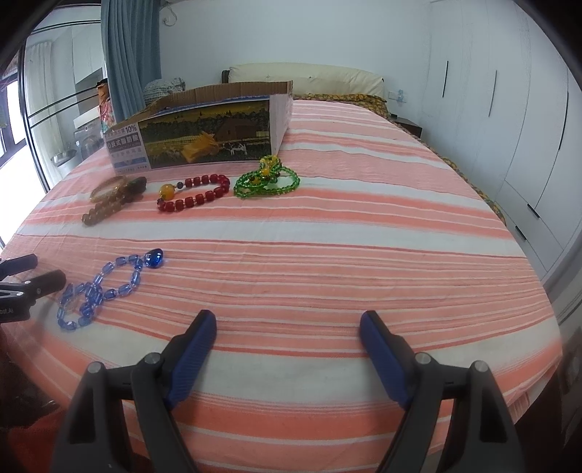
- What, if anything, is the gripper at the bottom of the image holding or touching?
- The gripper is not holding anything; its black fingers are open with nothing between them.
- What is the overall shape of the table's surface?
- Rounded, circular or oval
- What's the z-distance of the point at 287,286 from the camera? (Unit: centimetres) Reply in plain English.
- 13.6 cm, roughly.
- I want the one farther from the camera, the open cardboard box near 204,135 or the point at 305,396. Reply in plain English.
- I think the open cardboard box near 204,135.
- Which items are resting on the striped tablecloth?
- A cardboard box and blue, red, green and brown beaded items
